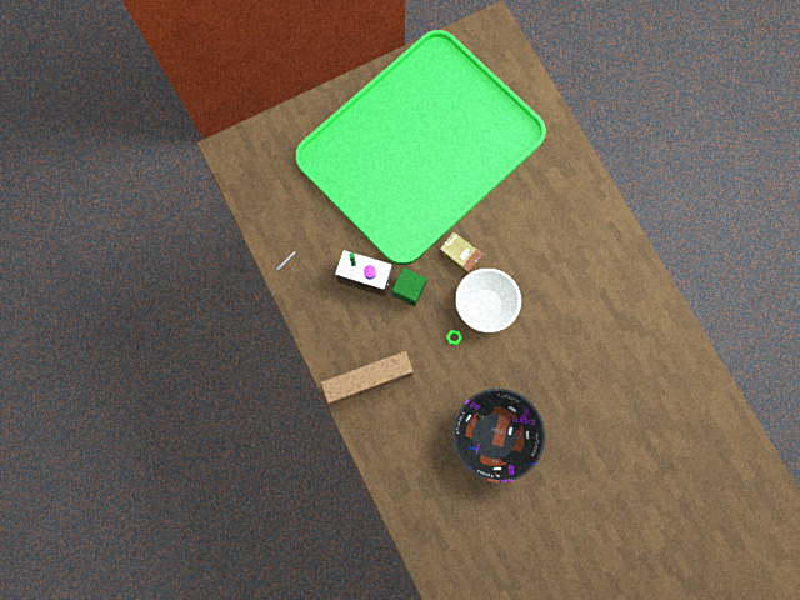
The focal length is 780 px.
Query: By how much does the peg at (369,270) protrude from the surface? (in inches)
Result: 0.7
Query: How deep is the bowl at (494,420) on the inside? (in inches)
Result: 2.1
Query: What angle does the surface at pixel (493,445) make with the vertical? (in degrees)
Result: 90
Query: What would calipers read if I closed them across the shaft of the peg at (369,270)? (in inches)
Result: 0.7
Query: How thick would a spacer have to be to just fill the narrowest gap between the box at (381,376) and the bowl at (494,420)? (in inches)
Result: 3.2
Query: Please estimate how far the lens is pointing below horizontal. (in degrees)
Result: 78
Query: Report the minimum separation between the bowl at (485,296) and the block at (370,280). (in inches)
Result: 3.9
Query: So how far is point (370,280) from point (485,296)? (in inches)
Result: 6.7
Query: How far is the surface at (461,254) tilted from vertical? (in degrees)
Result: 89
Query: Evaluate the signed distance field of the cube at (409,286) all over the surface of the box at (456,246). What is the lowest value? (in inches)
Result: 1.9
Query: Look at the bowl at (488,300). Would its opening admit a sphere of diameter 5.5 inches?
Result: no
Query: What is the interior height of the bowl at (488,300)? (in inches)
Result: 1.2
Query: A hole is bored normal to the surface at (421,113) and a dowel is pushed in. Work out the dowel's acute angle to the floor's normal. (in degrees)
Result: 0
